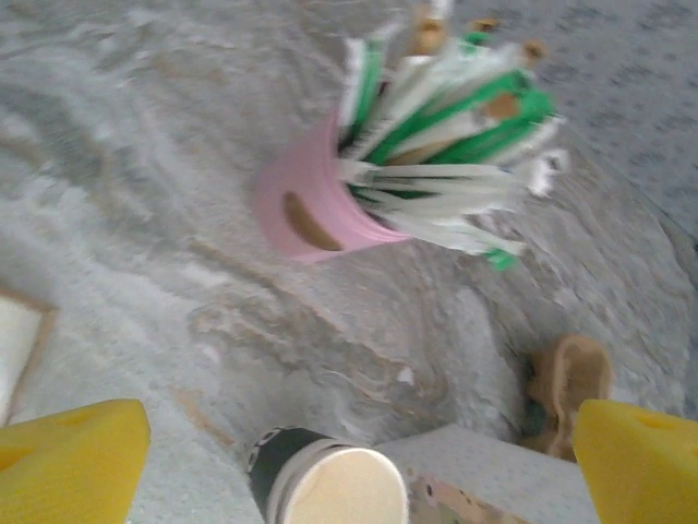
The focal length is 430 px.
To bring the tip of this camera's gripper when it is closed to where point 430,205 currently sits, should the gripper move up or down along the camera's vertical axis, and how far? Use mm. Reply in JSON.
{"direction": "up", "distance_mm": 70}

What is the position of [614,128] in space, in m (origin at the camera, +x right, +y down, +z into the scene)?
(0.393, -0.203, 0.640)

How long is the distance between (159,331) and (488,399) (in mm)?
368

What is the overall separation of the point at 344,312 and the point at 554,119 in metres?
0.251

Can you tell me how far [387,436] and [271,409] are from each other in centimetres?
12.9

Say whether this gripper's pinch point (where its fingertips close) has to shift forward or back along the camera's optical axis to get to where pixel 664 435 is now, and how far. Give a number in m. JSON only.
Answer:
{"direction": "back", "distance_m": 0.022}

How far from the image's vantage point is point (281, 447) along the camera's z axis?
0.309m

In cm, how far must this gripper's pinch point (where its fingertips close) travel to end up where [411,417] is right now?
37.9

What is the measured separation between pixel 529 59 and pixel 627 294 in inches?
22.22

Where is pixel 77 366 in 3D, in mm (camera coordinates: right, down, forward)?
(-200, 75, 307)

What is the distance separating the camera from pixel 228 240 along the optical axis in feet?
1.216

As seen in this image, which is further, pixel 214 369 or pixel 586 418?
pixel 214 369

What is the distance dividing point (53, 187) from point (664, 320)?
0.870 metres

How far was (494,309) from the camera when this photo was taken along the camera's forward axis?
52.2 centimetres

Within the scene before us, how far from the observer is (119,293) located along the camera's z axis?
1.067 feet

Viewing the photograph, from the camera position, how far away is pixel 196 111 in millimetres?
369

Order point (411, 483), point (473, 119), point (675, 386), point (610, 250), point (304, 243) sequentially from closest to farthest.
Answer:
point (473, 119)
point (304, 243)
point (411, 483)
point (610, 250)
point (675, 386)

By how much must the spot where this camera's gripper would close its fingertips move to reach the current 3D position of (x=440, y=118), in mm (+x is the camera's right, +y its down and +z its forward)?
(49, -119, 156)

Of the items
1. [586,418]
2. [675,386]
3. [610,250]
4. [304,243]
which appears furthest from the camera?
[675,386]

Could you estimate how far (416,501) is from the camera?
35.7cm

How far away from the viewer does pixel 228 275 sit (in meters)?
0.368

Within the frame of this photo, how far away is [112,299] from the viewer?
0.322 metres

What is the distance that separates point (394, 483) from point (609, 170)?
24.84 inches

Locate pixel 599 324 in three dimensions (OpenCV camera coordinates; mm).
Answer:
(362, 92, 628)

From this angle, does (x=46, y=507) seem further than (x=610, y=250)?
No

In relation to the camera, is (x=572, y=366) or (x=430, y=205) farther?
(x=572, y=366)

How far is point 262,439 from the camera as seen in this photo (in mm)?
350
